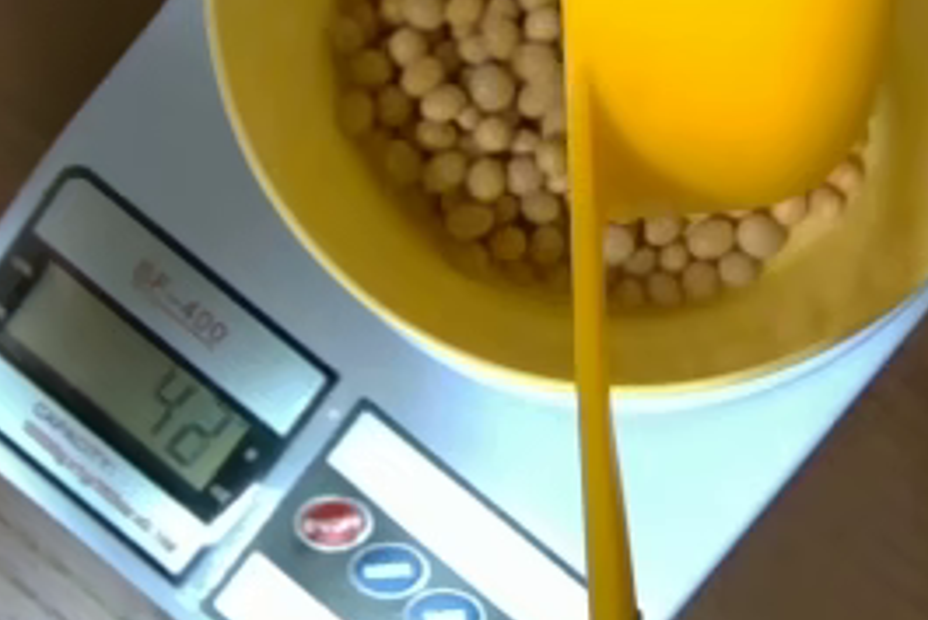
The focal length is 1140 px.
The display — depth? Close to 224 mm.
Say how far the white scale at 323,488 is from the display at 138,383. approx 42 mm
What would you say the width of the display is? The display: about 18 mm.
Can you estimate how long the display is? Looks like 50 mm.
